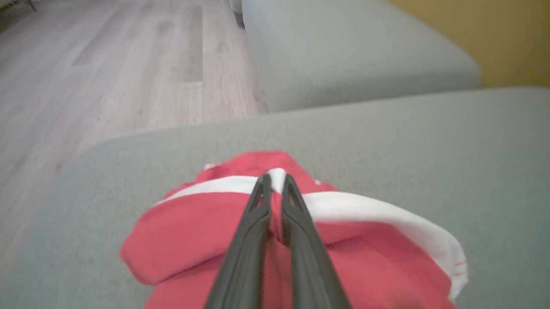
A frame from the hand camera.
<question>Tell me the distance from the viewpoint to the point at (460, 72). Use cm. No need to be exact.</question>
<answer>54 centimeters</answer>
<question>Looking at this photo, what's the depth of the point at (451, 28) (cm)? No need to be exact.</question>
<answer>66 centimeters</answer>
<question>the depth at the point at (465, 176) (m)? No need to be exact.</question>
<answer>0.25 meters</answer>
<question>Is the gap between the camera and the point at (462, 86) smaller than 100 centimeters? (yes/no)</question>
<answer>Yes</answer>
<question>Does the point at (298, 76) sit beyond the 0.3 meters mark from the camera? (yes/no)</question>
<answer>Yes</answer>
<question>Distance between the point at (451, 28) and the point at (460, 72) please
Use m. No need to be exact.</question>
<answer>0.25 meters</answer>
